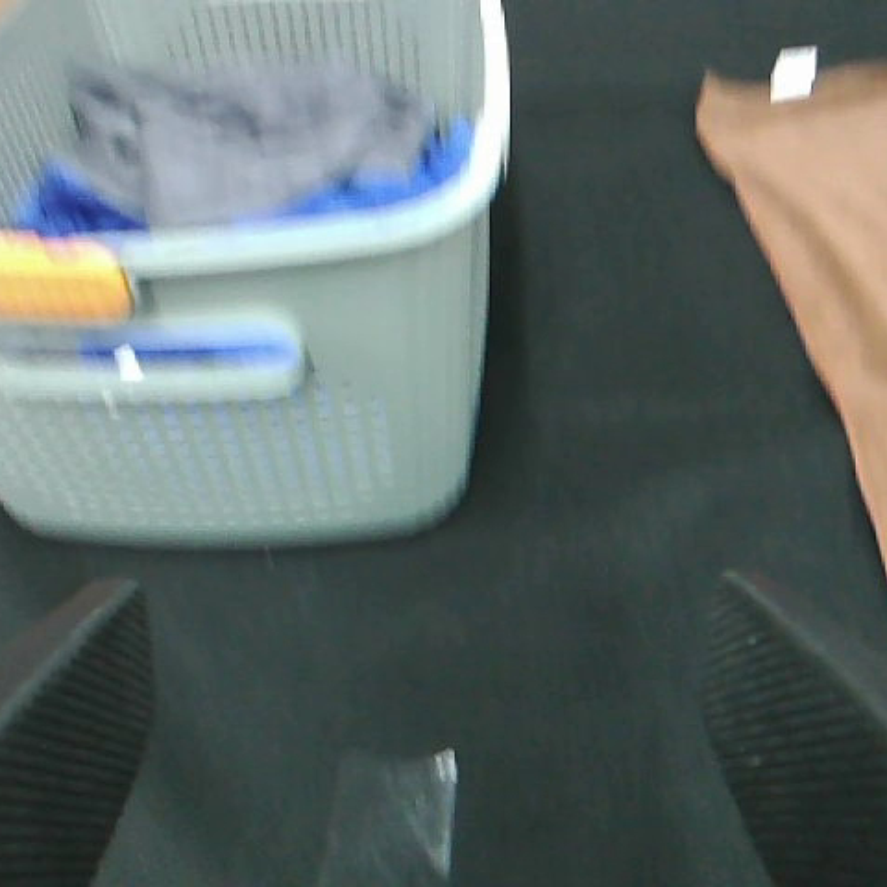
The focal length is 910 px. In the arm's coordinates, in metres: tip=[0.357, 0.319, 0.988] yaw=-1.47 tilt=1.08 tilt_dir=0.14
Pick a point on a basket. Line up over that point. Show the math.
Basket: pixel (211, 370)
Spot straight below the gripper: below the image
Error right in the image ≈ -0.084 m
Error up in the image ≈ 0.169 m
Image right, in the arm's axes = (cos(yaw), sin(yaw)) = (cos(-1.47), sin(-1.47)) = (0.101, -0.995)
Image up, in the arm's axes = (-sin(yaw), cos(yaw)) = (0.995, 0.101)
Move = error right × image right + error up × image up = -0.084 × (0.101, -0.995) + 0.169 × (0.995, 0.101) = (0.160, 0.101) m
New position = tip + move = (0.357, 0.319) + (0.160, 0.101) = (0.517, 0.420) m
Length of the move = √(0.160² + 0.101²) = 0.189 m
Lined up before the move (within 0.02 m)? 0.189 ≥ 0.02, so no
